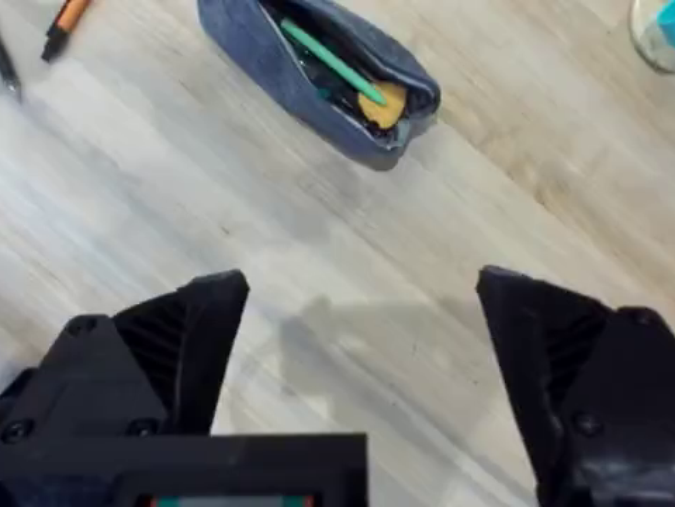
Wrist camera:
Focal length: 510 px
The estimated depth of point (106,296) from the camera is 18.4 inches.
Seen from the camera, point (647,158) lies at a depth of 19.0 inches.
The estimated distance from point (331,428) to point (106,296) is 9.2 inches.
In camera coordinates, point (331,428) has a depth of 18.3 inches.
